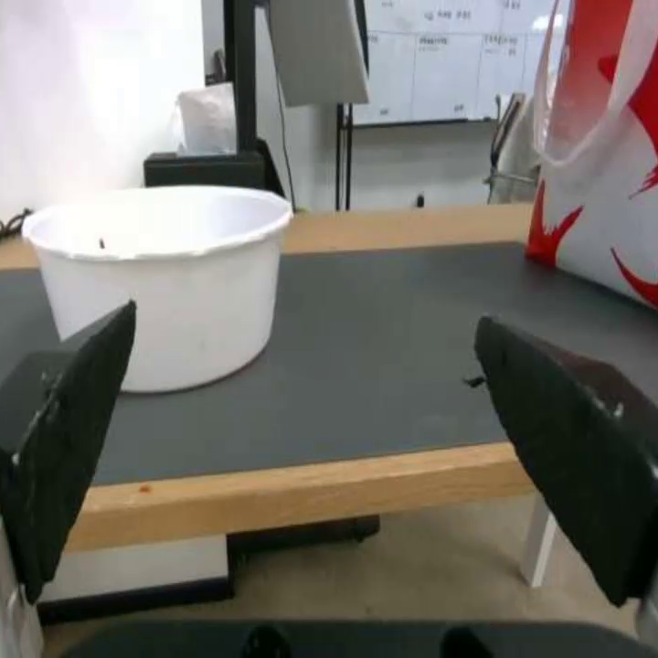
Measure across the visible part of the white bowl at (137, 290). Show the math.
Real size: about 18.4 cm
Endpoints: (48, 297), (277, 281)
Apparent size = sqrt((277 - 48)^2 + (297 - 281)^2) = 230 px
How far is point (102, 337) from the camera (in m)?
0.11
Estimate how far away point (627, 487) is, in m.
0.08
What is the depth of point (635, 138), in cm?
40.5
